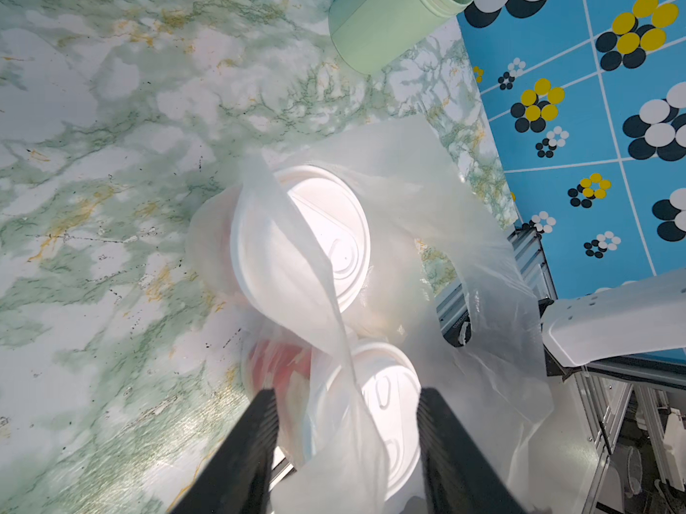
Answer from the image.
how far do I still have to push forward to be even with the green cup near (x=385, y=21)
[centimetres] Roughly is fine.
40
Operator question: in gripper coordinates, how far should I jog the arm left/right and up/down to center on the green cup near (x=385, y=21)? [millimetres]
54 right, 110 up
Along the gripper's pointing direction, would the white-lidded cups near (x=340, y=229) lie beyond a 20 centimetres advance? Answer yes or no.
No.
